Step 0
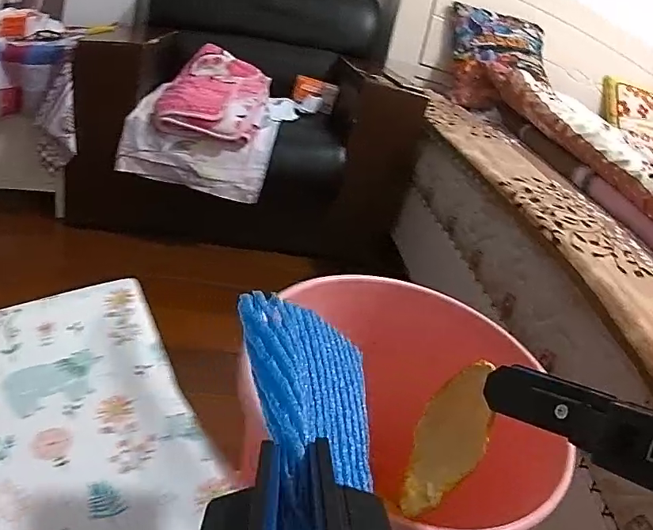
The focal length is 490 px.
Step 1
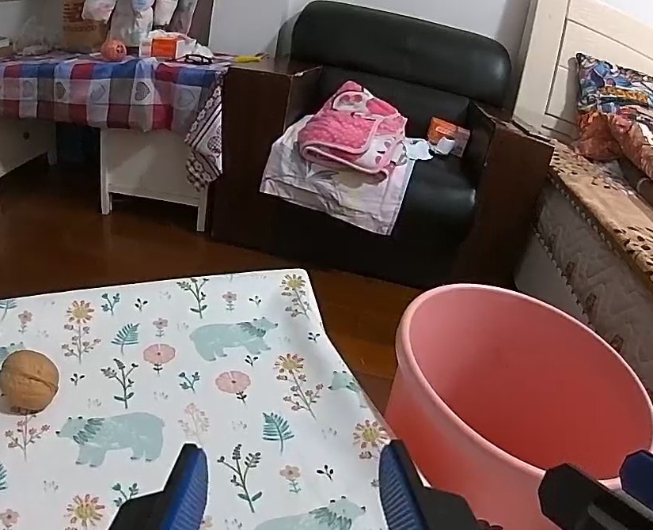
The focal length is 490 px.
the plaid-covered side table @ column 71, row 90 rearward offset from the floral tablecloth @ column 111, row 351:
0.984 m.
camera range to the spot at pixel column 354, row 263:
1.442 m.
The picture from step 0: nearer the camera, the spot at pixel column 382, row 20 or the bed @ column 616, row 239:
The bed @ column 616, row 239.
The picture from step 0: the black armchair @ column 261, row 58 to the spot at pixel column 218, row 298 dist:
0.833 m.
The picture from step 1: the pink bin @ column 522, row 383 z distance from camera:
0.447 m.
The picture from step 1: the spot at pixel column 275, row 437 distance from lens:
0.286 m.
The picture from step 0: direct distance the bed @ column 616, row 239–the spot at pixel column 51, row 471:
0.889 m.
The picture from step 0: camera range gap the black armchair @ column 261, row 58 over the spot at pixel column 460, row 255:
0.458 m.
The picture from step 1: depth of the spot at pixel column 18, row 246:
1.332 m.
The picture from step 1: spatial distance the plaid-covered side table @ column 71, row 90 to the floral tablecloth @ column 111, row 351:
1.320 m.
